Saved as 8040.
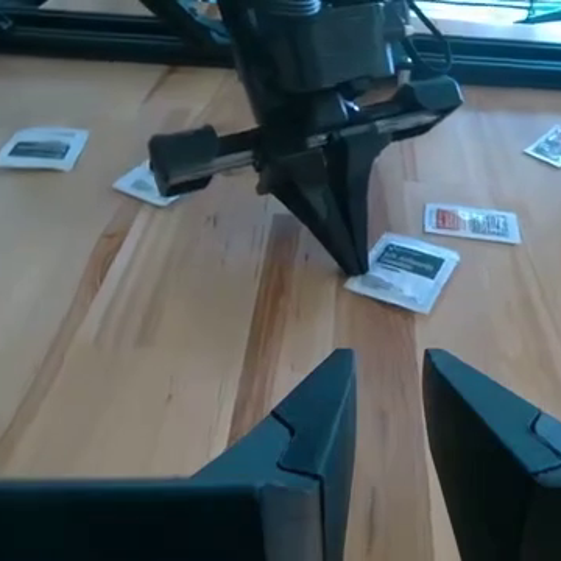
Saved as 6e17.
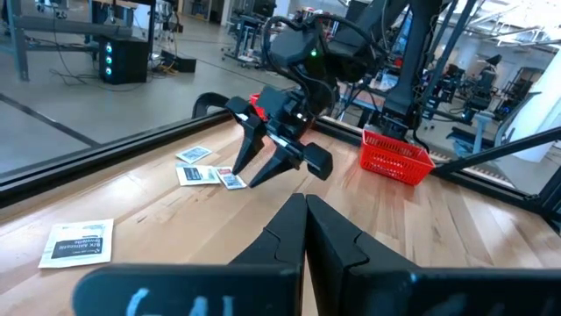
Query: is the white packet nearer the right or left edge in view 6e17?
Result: left
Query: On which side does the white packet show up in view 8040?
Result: right
